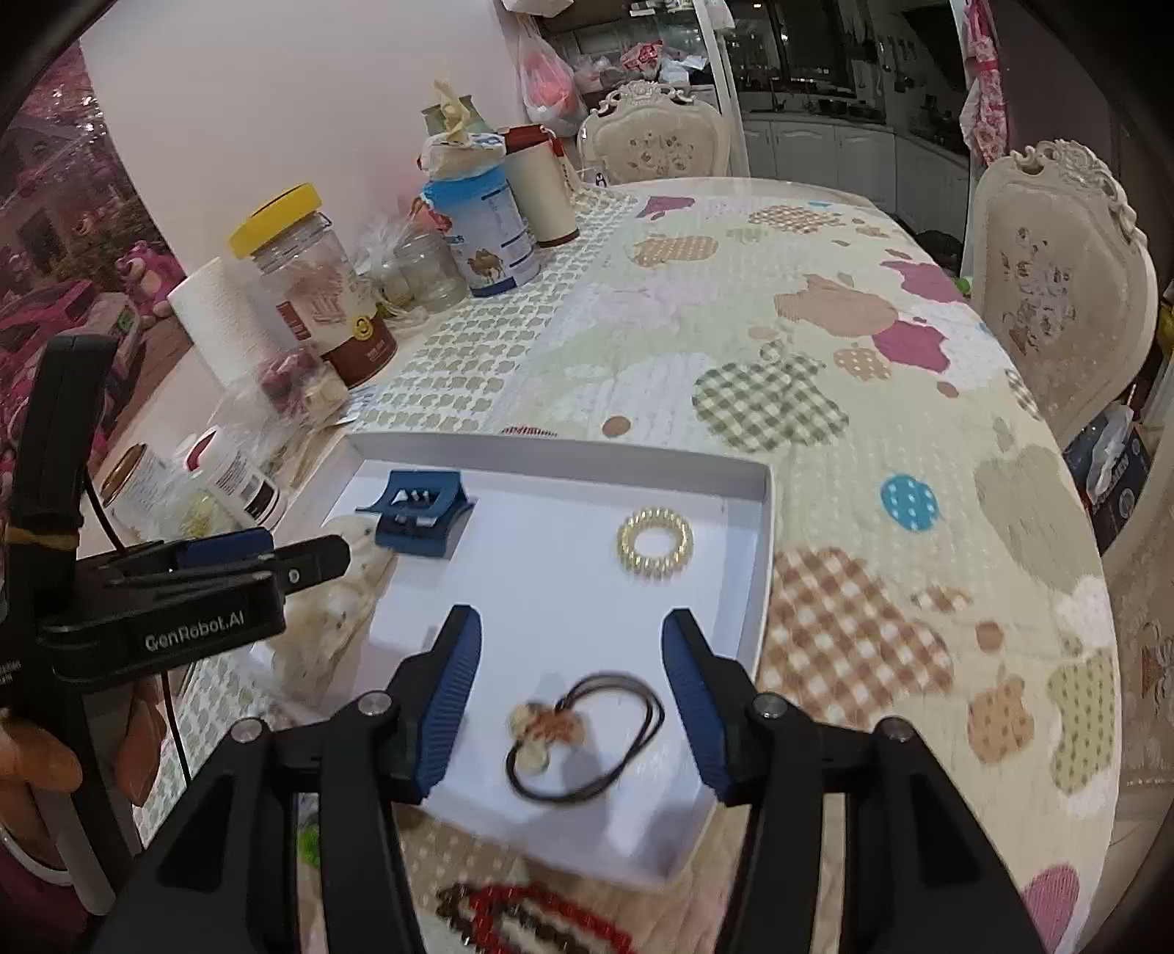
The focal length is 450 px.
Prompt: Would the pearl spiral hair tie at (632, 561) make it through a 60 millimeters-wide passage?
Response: Yes.

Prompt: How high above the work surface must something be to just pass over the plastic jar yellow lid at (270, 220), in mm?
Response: 240 millimeters.

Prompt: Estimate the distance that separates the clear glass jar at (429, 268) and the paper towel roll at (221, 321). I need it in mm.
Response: 284 millimeters.

